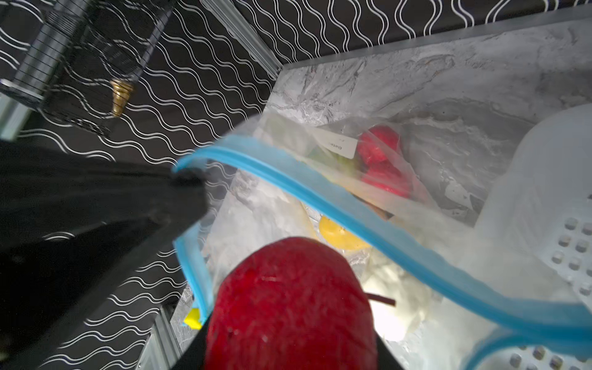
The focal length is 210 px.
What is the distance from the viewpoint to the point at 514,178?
0.498ft

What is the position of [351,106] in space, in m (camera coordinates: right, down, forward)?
(0.128, -0.131, 0.396)

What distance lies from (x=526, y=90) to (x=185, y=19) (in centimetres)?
61.8

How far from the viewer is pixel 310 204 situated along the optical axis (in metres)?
0.092

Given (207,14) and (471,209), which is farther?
(207,14)

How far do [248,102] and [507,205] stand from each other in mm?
600

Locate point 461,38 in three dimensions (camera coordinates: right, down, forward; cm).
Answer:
(27.2, -20.2, 31.8)

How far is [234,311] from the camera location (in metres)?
0.060

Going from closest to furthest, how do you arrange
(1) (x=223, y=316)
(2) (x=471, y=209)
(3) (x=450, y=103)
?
(1) (x=223, y=316) → (2) (x=471, y=209) → (3) (x=450, y=103)

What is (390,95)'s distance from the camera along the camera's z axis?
0.352 m

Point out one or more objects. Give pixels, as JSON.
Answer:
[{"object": "yellow lemon", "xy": [336, 235]}]

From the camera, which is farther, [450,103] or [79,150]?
[79,150]

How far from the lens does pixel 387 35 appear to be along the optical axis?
16.00 inches

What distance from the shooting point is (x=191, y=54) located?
50.1 cm

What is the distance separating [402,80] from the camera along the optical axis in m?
0.347

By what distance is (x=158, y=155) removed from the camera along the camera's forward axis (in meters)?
0.495

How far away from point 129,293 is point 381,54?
76.2 centimetres

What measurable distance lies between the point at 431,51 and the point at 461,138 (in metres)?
0.157
